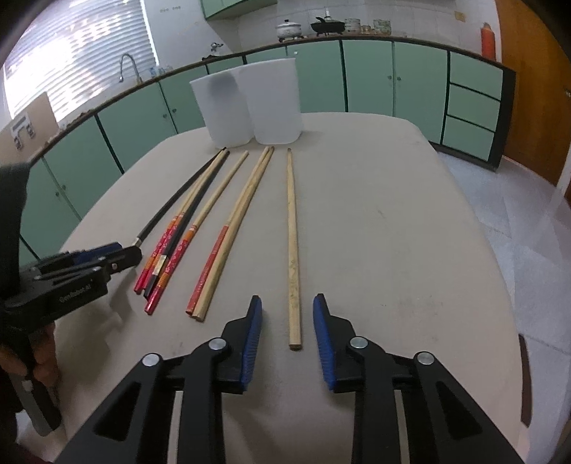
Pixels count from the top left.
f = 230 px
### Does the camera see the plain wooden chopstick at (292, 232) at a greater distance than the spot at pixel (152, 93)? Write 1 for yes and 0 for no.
0

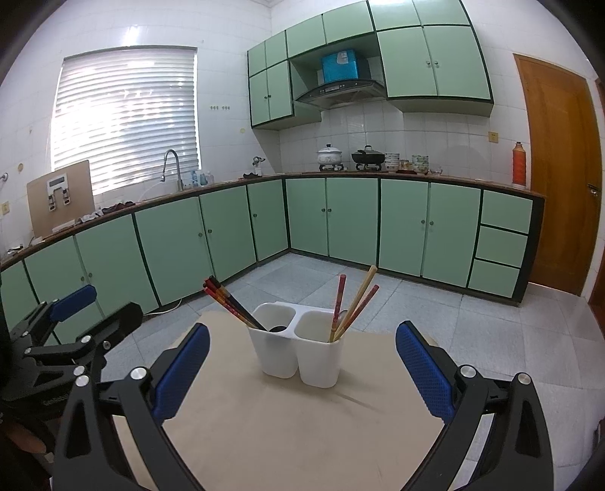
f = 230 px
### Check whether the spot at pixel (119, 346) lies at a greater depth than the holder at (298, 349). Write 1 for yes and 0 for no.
1

